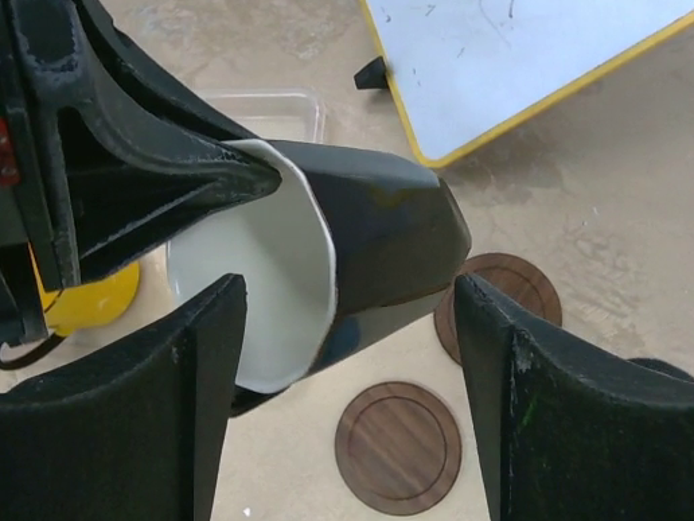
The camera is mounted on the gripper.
Q1. The dark brown coaster at x=398, y=447: still ahead of the fingertips after they advance 67 mm in the direction they face? Answer yes or no.
A1. No

Q2. How far apart sideways are the gripper tips and the dark brown coaster at x=398, y=447, and in what direction, in millimeters?
A2. Right 34 mm

